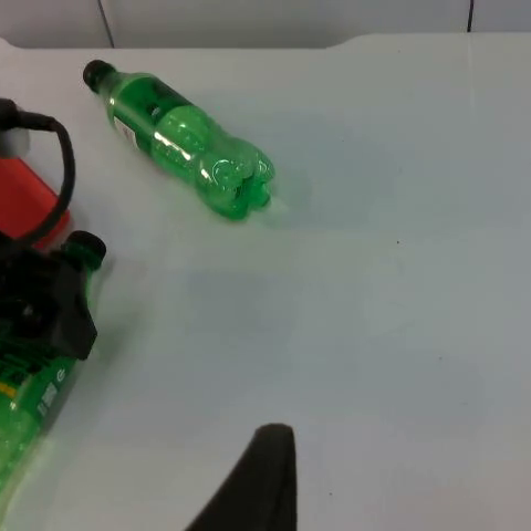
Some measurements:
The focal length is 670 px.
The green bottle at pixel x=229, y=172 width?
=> I'd say 57 mm.
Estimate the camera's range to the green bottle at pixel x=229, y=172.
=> About 521 mm.
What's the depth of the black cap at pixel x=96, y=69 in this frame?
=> The black cap at pixel x=96, y=69 sits about 635 mm away.
